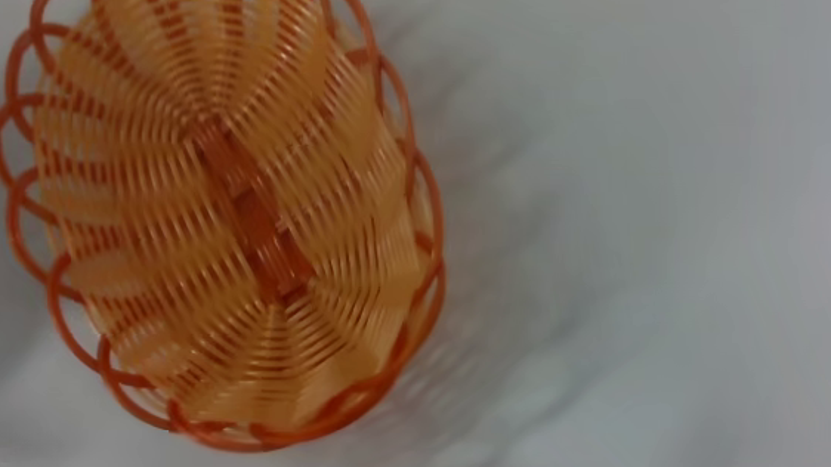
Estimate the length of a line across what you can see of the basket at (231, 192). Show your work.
Physical span ~ 12.0 cm
Edge pixels: (11, 240), (419, 152)
Span in pixels = sqrt((419 - 11)**2 + (240 - 152)**2) = 417 px
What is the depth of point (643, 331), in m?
0.260
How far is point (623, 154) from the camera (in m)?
0.275
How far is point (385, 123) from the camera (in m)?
0.256
